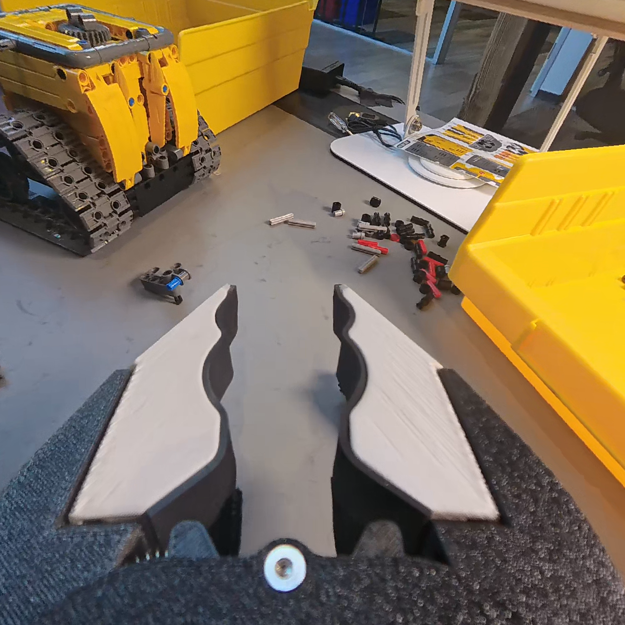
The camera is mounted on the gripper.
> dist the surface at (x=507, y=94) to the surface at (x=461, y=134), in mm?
1623 mm
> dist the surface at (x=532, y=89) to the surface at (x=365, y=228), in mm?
3751 mm
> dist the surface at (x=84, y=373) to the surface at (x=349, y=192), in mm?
279 mm
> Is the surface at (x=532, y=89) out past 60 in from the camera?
yep
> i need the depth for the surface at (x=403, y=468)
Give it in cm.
7.0 cm
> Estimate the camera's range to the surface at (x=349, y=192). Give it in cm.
36.9 cm
